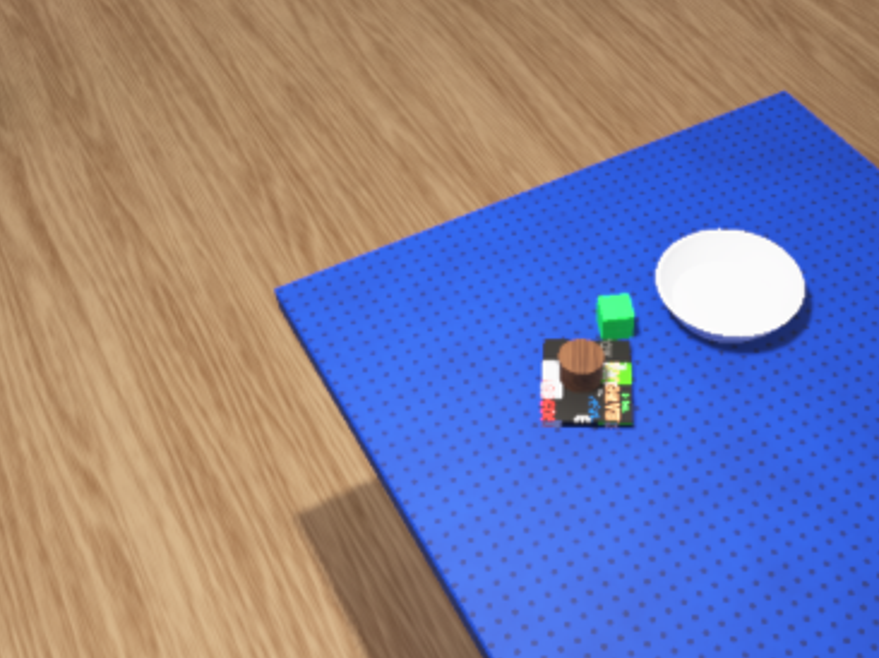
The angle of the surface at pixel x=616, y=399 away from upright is 90 deg.
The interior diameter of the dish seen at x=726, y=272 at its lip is 121 millimeters.
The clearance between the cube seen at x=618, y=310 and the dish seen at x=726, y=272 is 27 millimeters.
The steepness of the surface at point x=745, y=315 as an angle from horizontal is 0 deg.
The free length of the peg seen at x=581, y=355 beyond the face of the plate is 25 millimeters.
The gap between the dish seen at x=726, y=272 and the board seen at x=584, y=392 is 43 millimeters.
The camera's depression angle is 48 deg.
